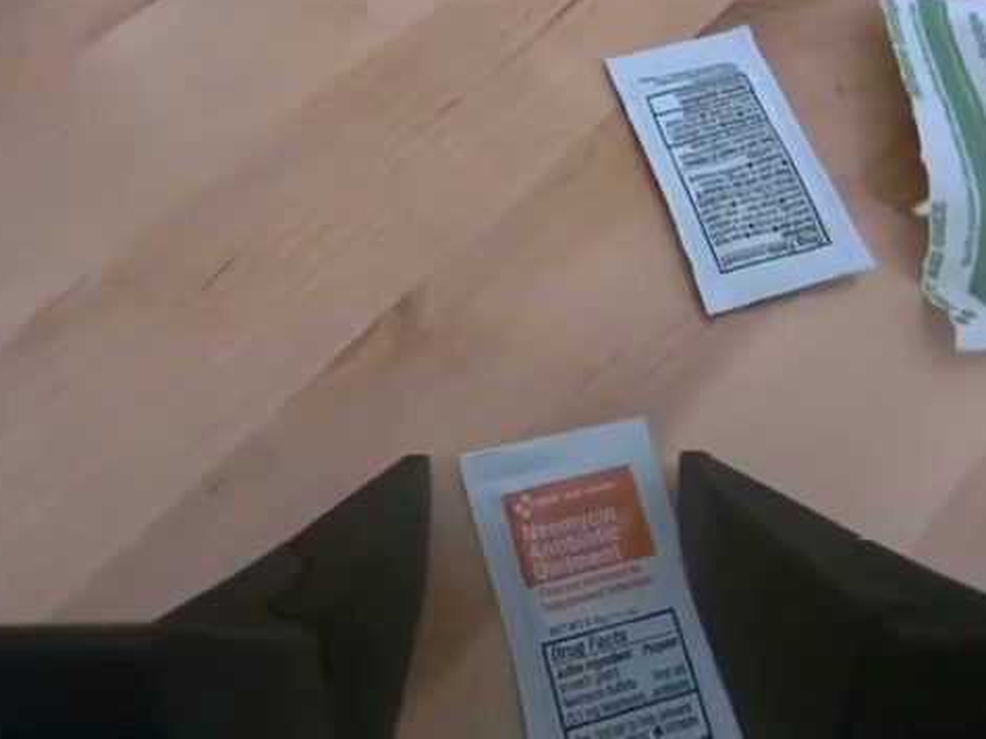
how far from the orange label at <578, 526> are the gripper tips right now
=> That's about 0.8 cm.
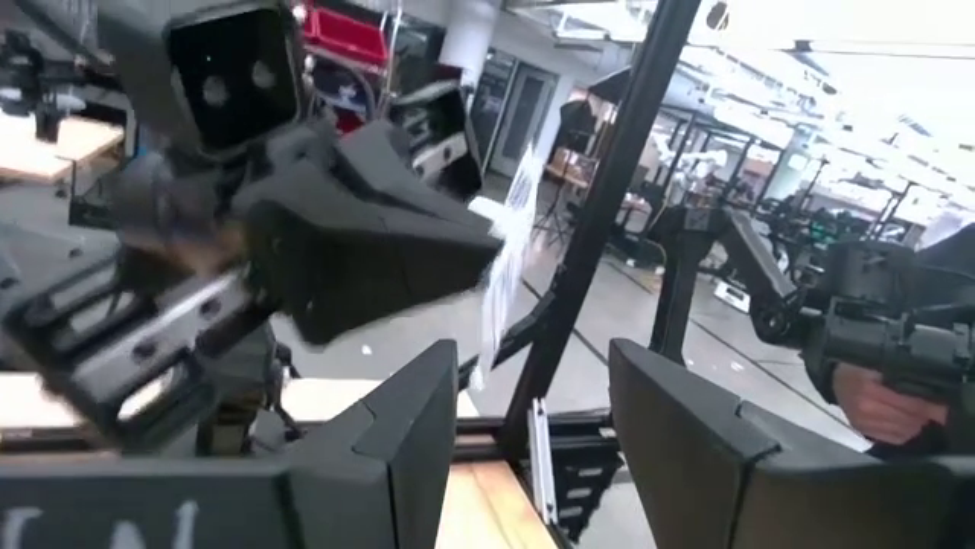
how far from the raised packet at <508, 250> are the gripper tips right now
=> That's about 3.9 cm.
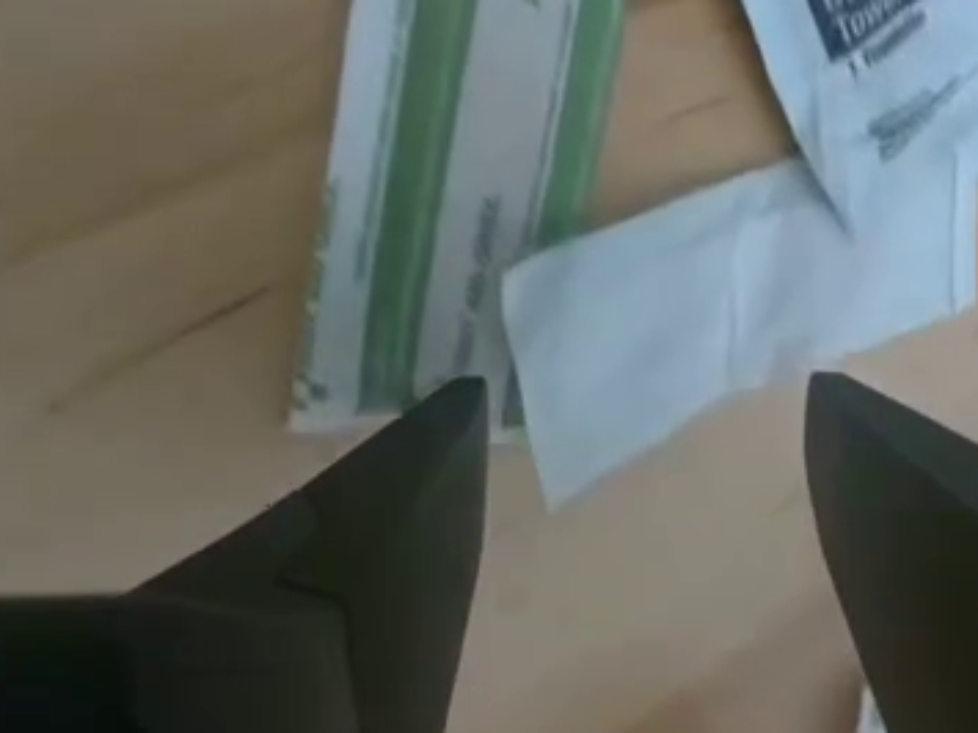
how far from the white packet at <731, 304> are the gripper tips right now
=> That's about 2.2 cm.
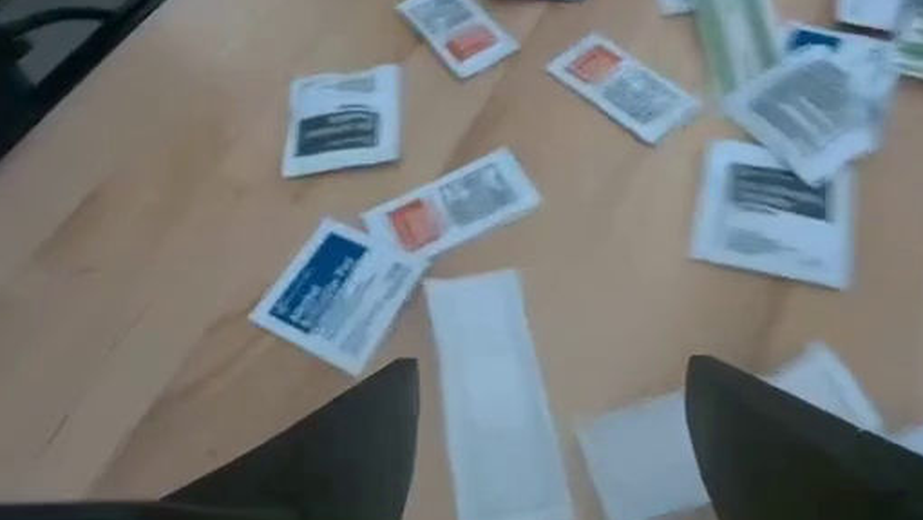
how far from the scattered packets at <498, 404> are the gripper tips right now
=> That's about 8.7 cm.
